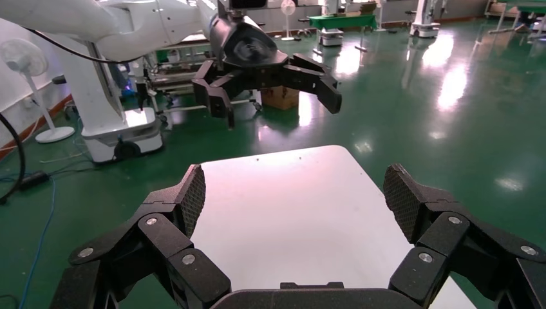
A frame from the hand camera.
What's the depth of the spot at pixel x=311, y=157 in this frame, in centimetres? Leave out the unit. 101.1
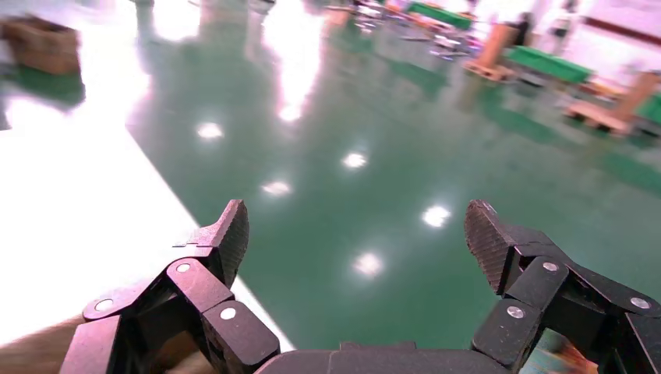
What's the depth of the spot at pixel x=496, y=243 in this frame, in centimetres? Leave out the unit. 12.0
